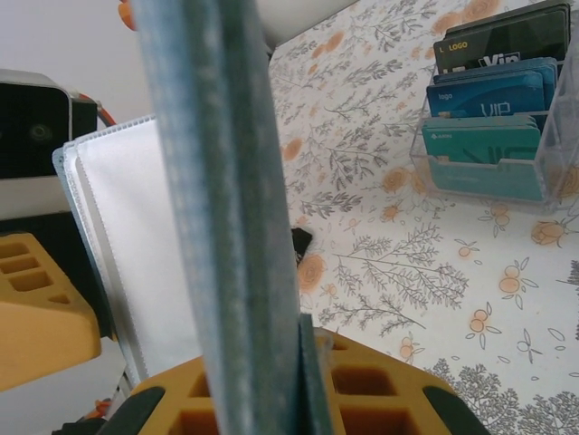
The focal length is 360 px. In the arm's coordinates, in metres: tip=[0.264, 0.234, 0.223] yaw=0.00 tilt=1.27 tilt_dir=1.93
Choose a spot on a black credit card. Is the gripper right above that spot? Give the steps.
Black credit card: pixel (531, 35)
Where the gripper would land: (561, 422)
Gap right in the image ~ 0.093 m, after correcting for the viewing angle (in raw pixels, the point is left of the landing spot)
Gap up in the image ~ 0.213 m
Image right, in the arm's axes = (cos(yaw), sin(yaw)) = (cos(0.00), sin(0.00)) = (1.000, 0.000)
Image up, in the arm's axes = (-sin(yaw), cos(yaw)) = (0.000, 1.000)
Move = gap right * image right + gap up * image up = 0.093 * (1.000, 0.000) + 0.213 * (0.000, 1.000) = (0.093, 0.213) m
New position = tip + move = (0.264, 0.234) + (0.093, 0.213) = (0.357, 0.447) m
Distance to move = sqrt(0.093**2 + 0.213**2) = 0.232 m
Lined up (within 0.02 m)? 0.232 >= 0.02, so no
